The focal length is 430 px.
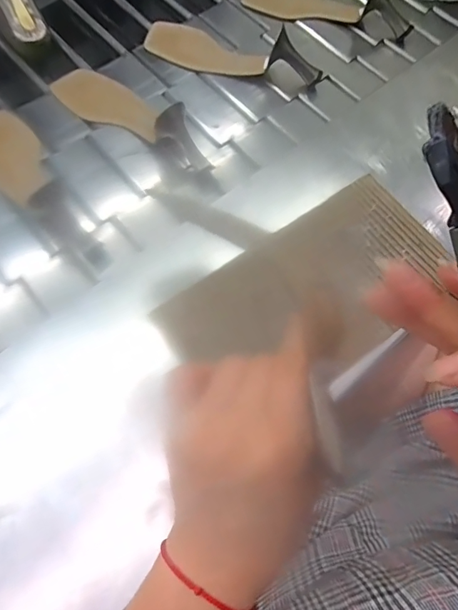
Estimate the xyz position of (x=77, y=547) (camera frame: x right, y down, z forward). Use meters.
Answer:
(-0.124, 0.200, 0.353)

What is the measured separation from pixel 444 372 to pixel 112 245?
426 mm

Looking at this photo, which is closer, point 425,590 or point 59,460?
point 425,590

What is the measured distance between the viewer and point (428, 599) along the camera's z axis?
0.198m

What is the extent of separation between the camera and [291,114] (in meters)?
0.609

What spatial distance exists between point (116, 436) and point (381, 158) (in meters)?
0.433

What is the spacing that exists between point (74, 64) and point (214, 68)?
207 mm

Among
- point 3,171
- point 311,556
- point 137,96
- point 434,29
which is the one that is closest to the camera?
point 311,556

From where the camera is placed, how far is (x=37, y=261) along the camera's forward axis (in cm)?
48.5

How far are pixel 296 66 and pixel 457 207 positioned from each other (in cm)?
53.0

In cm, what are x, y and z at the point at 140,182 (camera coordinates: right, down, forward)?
(-11.4, -15.9, 55.4)

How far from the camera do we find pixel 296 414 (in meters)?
0.195

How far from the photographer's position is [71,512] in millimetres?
361

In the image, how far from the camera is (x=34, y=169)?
53.4cm

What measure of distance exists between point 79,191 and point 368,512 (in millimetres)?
472

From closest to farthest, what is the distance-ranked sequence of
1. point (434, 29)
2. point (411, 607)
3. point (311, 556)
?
1. point (411, 607)
2. point (311, 556)
3. point (434, 29)

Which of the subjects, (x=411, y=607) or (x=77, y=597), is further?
(x=77, y=597)

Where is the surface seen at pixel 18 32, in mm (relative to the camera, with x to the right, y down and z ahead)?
(-300, -390, 612)

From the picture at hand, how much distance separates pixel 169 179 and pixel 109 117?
4.90 inches

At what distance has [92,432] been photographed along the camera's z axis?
0.391 metres

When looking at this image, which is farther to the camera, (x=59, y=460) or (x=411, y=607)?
(x=59, y=460)

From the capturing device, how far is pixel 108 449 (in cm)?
38.6

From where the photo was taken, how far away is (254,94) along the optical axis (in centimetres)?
61.6
